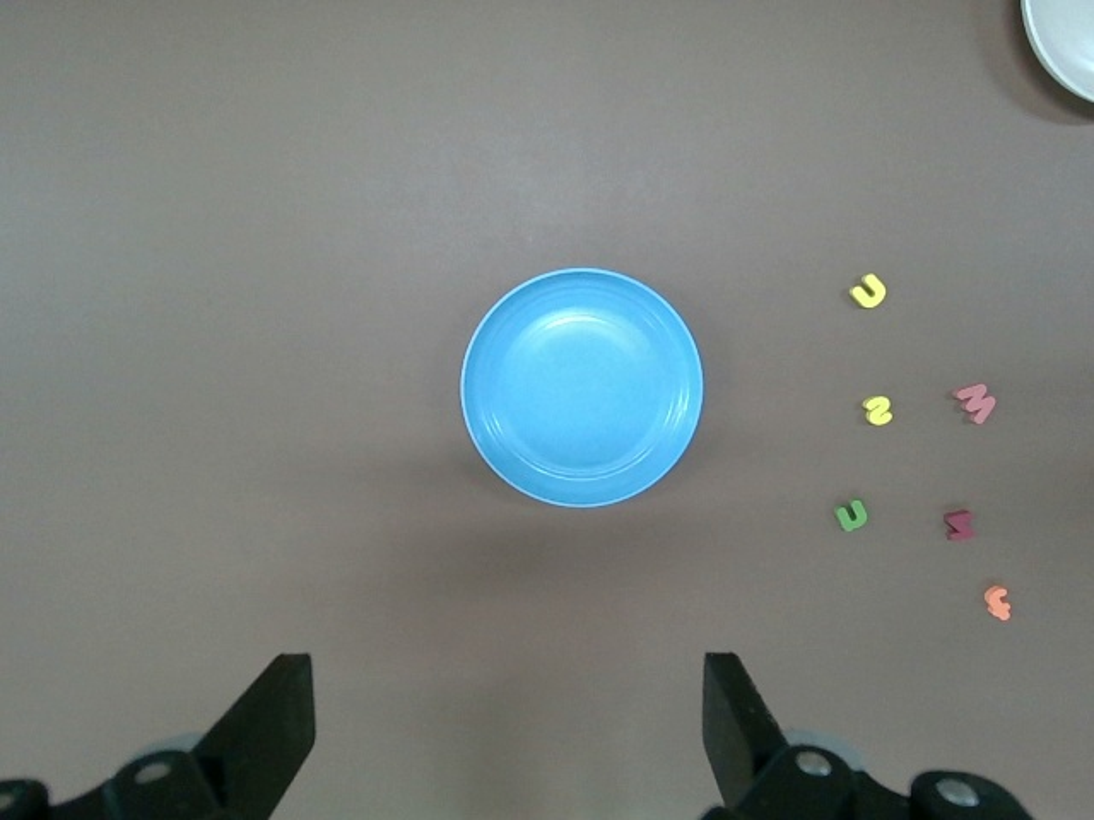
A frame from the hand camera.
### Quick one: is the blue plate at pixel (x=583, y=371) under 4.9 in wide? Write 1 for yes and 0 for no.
0

